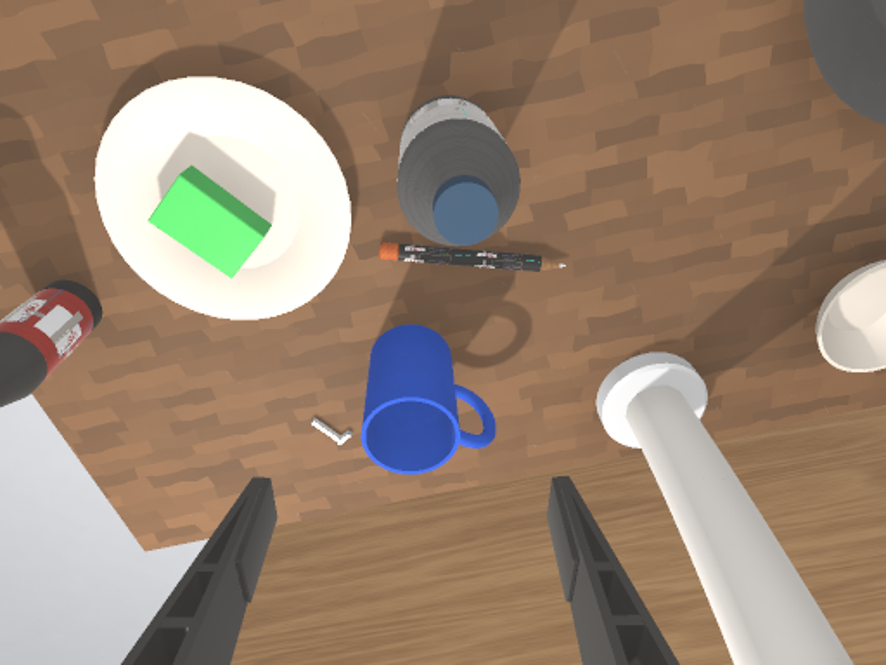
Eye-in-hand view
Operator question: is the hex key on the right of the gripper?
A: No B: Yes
A: No

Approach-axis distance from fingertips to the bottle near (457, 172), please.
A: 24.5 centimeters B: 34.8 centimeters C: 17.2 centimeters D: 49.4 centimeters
C: 17.2 centimeters

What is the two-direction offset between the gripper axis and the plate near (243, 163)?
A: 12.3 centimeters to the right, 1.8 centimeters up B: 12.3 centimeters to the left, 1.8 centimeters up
B: 12.3 centimeters to the left, 1.8 centimeters up

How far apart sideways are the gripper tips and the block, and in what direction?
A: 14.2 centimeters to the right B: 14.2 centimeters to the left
B: 14.2 centimeters to the left

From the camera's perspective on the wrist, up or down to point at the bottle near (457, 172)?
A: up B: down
A: up

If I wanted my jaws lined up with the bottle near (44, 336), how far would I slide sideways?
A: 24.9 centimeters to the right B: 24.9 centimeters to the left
B: 24.9 centimeters to the left

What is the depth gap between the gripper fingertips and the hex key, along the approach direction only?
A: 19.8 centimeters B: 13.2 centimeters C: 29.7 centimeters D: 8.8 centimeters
C: 29.7 centimeters

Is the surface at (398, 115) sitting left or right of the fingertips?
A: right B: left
B: left

